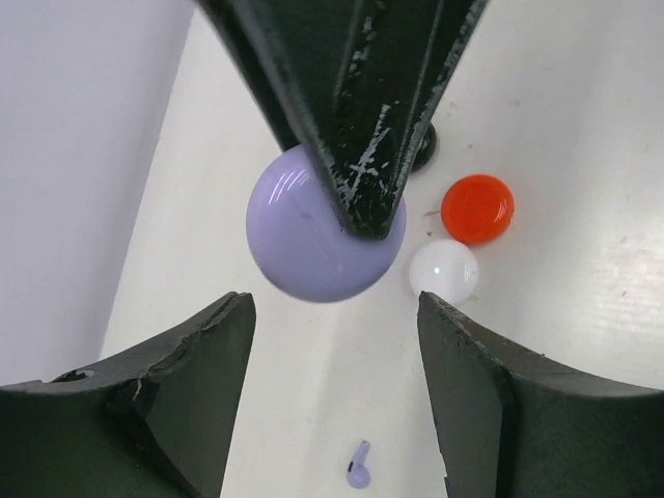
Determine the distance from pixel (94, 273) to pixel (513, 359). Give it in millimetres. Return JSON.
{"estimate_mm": 628}
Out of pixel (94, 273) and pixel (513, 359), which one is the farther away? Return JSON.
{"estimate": "pixel (94, 273)"}
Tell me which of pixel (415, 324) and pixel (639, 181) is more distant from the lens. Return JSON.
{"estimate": "pixel (415, 324)"}
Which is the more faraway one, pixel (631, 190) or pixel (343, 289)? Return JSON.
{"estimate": "pixel (631, 190)"}
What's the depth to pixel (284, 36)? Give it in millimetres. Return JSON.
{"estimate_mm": 85}
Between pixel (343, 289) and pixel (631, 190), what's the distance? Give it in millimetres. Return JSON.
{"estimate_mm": 217}
